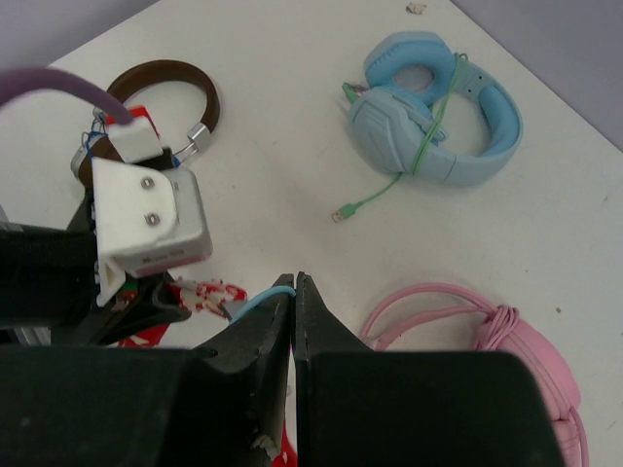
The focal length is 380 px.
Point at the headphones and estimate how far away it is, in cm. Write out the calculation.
Location: (392, 121)
Opposite edges: (364, 67), (500, 170)
Apparent span = √((500 - 364)² + (170 - 67)²) = 171 px
Actual span ≈ 20.1 cm
Depth = focal length × actual span / apparent span = 380 × 20.1 / 171 = 44.7 cm
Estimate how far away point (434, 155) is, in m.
0.416
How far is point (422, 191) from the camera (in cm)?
49.0
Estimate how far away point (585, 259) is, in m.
0.458
